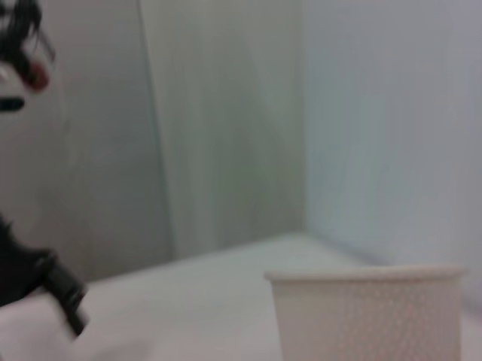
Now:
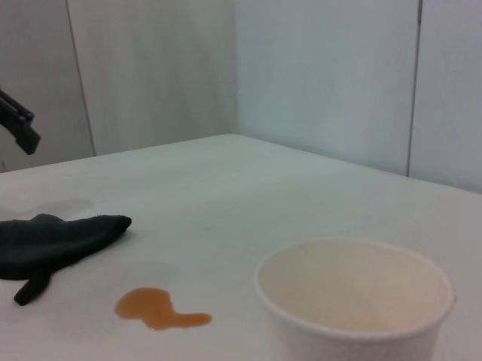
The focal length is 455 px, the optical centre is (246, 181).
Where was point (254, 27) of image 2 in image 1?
[323, 136]
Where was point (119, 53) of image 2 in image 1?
[193, 140]
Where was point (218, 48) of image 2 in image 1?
[286, 148]
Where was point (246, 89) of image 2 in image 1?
[314, 195]
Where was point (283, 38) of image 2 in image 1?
[352, 152]
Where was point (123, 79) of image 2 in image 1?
[196, 165]
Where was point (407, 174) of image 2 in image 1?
out of view
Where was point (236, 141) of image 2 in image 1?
[303, 250]
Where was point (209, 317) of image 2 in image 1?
out of view
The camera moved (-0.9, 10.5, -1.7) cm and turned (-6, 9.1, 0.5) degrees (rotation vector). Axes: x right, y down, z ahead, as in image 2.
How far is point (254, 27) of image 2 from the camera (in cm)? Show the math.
Same point in image 1: (323, 136)
Lens distortion: small
Corrected for the turn = (323, 136) rotated by (6, -9.1, -0.5) degrees = (250, 88)
Disparity in y = 88 − 27 = 61 px
Pixels from centre = 88 − 181 = -93 px
Depth = (focal length × move down − pixels from centre × move ahead) ÷ disparity = (455 × 10.5 − (-93) × (-1.7)) ÷ 61 = (4777.5 − 158.1) ÷ 61 = 4619.4 ÷ 61 = 75.7 cm
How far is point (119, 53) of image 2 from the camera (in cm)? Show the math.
Same point in image 1: (193, 140)
Lens distortion: small
Corrected for the turn = (193, 140) rotated by (6, -9.1, -0.5) degrees = (116, 90)
Disparity in y = 90 − 53 = 37 px
Pixels from centre = 90 − 181 = -91 px
Depth = (focal length × move down − pixels from centre × move ahead) ÷ disparity = (455 × 10.5 − (-91) × (-1.7)) ÷ 37 = (4777.5 − 154.7) ÷ 37 = 4622.8 ÷ 37 = 124.9 cm
